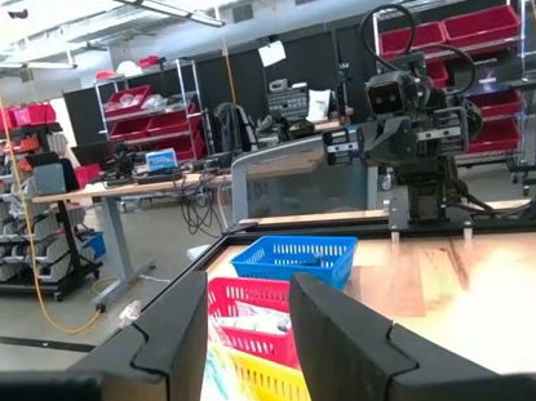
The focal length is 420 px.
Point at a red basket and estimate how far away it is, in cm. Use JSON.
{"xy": [488, 25], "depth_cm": 356.7}
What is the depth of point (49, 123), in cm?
293.3
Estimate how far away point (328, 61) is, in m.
4.421
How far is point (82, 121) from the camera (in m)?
5.461
